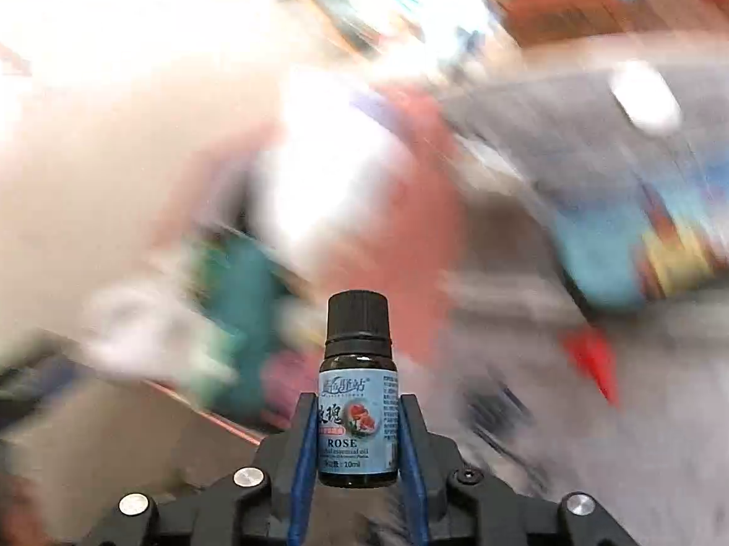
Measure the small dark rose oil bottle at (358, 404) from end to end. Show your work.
Physical size ~ 6.0 cm
Edges: (358, 290), (358, 487)
Size in the image = 487 - 290 = 197 px
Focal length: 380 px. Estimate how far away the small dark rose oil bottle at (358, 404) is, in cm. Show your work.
Depth = focal length * physical size / size in the image = 380 * 6.0 / 197 = 11.6 cm
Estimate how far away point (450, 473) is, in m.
0.081
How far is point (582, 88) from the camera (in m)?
0.351
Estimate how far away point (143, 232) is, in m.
0.476
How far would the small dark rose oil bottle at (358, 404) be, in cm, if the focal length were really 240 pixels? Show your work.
Depth = focal length * physical size / size in the image = 240 * 6.0 / 197 = 7.3 cm
